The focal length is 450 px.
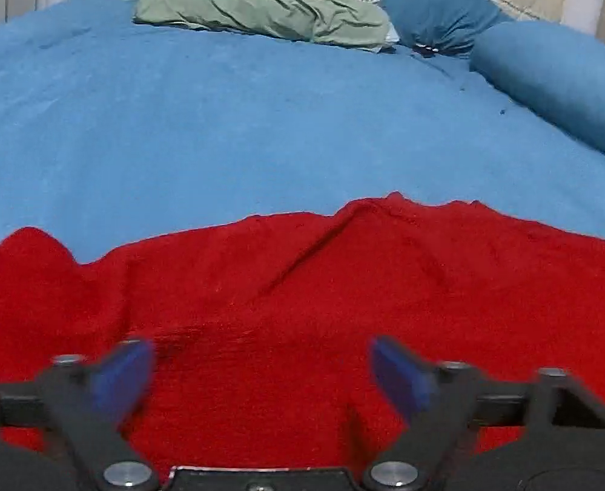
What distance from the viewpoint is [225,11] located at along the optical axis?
0.90 m

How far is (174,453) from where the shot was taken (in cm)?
13.1

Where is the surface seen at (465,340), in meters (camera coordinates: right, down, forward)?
(0.079, 0.046, 0.204)

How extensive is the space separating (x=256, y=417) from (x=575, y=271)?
266 millimetres

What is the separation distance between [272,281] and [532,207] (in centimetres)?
30.2

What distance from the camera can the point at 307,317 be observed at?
0.20m

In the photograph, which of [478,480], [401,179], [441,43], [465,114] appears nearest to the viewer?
[478,480]

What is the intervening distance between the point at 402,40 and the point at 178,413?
1.28 metres

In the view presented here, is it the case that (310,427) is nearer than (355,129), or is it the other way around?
(310,427)

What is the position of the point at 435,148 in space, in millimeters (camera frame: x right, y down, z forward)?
(147, -105, 470)

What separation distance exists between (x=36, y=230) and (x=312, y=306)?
0.448ft

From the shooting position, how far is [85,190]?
0.26m

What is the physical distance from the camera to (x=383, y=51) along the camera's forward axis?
1023mm

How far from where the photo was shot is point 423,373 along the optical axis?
0.11 metres

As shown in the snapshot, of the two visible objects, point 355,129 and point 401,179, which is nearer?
point 401,179

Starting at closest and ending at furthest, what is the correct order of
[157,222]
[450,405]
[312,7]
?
[450,405]
[157,222]
[312,7]

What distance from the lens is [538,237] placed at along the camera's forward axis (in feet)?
1.05

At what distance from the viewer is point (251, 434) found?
5.69 inches

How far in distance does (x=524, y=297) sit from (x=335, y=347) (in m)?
0.14

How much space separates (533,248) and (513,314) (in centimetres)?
10.3

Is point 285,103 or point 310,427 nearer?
point 310,427

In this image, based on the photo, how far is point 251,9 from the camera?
3.001 feet

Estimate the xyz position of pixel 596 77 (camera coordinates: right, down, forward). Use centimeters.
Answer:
(53.4, -29.6, 63.8)
